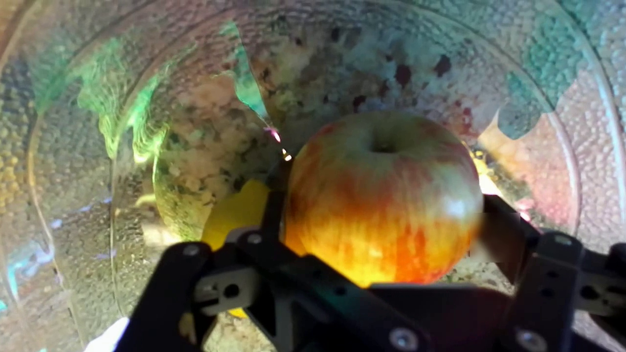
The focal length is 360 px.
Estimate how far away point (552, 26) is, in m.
0.130
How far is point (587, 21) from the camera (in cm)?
12.3
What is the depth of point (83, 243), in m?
0.164
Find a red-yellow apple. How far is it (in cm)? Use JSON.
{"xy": [384, 195], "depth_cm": 12.7}
